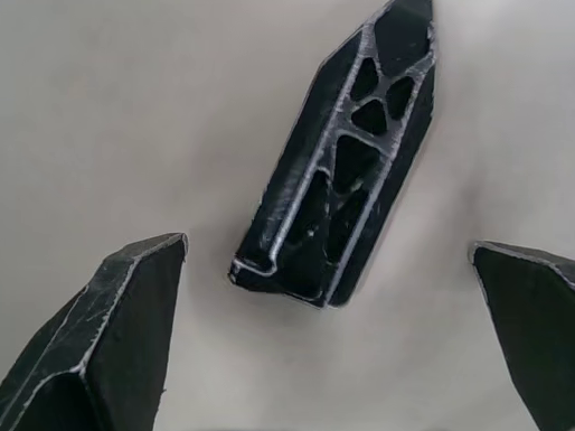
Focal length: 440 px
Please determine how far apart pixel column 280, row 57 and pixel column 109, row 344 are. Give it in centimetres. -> 7.1
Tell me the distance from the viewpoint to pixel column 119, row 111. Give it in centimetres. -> 10.9
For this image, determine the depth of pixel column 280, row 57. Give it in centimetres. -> 10.2
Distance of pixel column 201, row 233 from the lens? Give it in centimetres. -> 10.9
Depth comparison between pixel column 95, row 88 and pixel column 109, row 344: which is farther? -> pixel column 95, row 88
